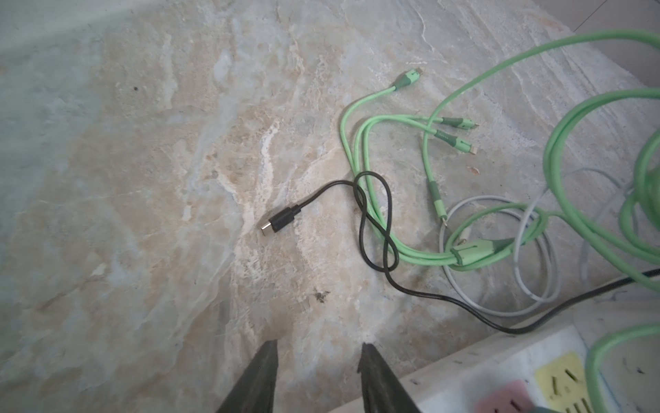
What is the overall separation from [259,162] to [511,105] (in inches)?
11.00

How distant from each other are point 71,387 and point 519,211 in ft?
1.071

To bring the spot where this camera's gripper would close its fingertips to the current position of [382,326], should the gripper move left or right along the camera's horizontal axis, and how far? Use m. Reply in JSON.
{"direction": "right", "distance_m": 0.042}

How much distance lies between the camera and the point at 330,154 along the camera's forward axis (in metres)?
0.189

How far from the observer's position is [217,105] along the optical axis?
0.613 ft

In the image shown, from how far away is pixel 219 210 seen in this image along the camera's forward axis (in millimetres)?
158

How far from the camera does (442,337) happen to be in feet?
0.506

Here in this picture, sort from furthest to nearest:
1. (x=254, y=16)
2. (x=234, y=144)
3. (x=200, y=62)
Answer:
1. (x=254, y=16)
2. (x=200, y=62)
3. (x=234, y=144)

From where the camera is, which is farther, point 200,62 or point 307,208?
point 200,62

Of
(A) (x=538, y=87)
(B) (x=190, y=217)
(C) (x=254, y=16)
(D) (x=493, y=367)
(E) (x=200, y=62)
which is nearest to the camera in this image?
(D) (x=493, y=367)

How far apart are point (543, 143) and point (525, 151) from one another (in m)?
0.030

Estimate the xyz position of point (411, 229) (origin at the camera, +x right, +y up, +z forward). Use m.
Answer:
(0.072, -0.008, 0.178)

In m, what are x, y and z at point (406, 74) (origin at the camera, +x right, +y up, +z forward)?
(0.088, 0.135, 0.231)

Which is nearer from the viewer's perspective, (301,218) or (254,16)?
(301,218)

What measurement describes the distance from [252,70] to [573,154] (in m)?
0.336

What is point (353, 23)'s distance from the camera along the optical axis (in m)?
0.254

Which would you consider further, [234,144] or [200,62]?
[200,62]

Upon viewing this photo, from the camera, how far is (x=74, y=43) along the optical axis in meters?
0.185

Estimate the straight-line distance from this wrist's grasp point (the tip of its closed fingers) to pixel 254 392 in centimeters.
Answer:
3.4

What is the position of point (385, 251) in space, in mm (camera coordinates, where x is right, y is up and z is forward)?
(47, -21, 162)

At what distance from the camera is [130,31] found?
0.198 metres

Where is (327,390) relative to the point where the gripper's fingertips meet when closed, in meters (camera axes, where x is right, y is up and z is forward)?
(0.006, -0.041, 0.039)

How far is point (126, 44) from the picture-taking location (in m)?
0.193

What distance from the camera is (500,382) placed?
0.122 metres

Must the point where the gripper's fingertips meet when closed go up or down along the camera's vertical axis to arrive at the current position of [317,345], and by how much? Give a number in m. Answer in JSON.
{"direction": "down", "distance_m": 0.021}

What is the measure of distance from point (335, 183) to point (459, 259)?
99 millimetres
